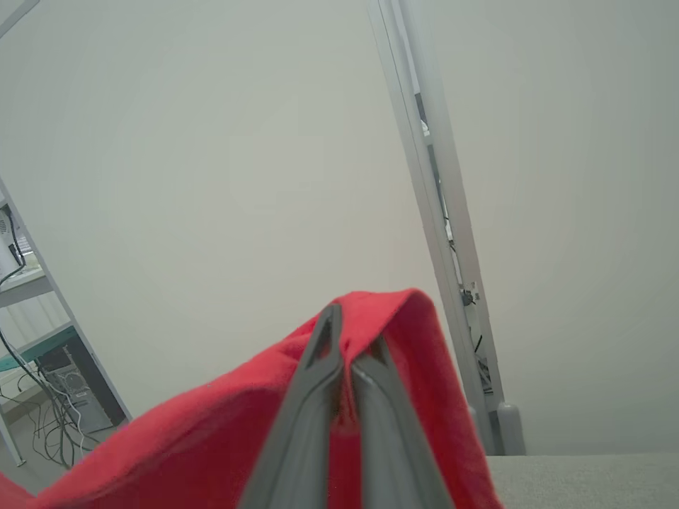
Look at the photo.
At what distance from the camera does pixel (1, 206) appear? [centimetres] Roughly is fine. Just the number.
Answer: 103
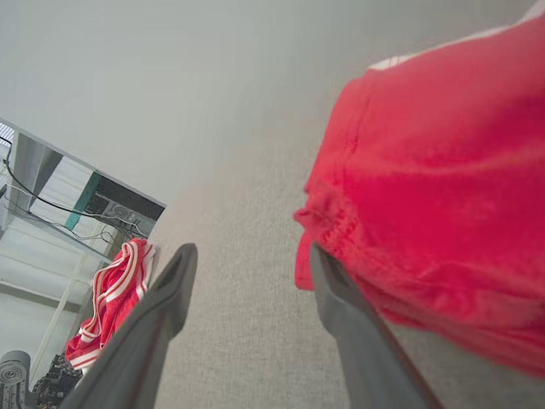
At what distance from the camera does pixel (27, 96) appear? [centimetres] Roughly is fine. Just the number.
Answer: 68
